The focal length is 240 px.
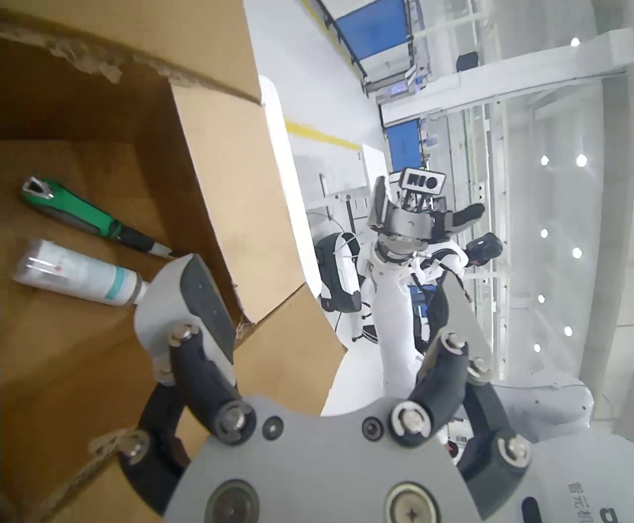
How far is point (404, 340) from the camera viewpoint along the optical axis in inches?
18.02

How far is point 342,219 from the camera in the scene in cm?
286.2

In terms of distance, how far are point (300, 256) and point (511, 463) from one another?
62.2 centimetres

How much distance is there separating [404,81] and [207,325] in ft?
19.653

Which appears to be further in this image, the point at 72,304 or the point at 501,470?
the point at 72,304

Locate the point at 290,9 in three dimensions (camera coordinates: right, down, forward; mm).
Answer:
(-318, -2378, 2075)

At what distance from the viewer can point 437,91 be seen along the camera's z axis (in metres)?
4.556

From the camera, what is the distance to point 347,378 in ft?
8.534

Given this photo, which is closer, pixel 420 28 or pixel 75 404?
pixel 75 404

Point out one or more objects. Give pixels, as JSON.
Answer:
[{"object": "teal band", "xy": [117, 283]}]

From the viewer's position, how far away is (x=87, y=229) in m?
0.223

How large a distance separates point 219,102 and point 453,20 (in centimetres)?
631.1

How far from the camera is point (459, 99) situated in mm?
4390

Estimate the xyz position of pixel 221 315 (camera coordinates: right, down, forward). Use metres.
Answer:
(-0.045, 0.024, 0.103)

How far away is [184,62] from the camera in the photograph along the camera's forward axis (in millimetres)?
176

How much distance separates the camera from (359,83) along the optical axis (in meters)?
4.230

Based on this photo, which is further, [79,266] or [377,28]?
[377,28]

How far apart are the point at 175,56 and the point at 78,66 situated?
0.064m
